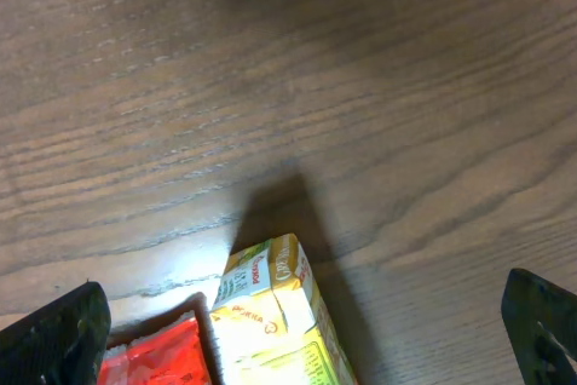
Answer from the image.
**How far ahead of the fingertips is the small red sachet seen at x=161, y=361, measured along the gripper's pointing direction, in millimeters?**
Around 61 millimeters to go.

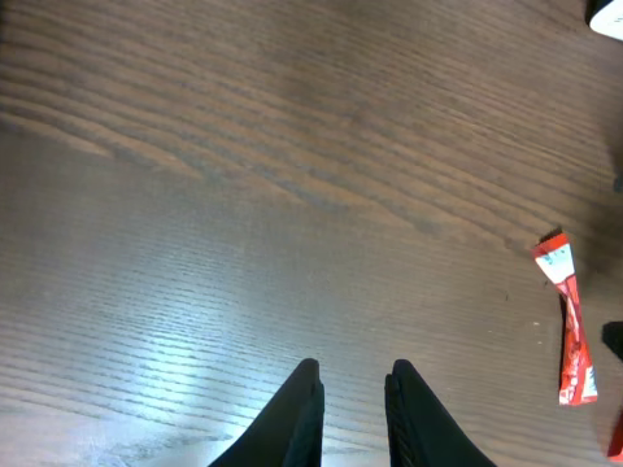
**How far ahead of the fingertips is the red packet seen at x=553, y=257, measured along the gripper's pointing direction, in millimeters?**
Around 242 millimeters to go.

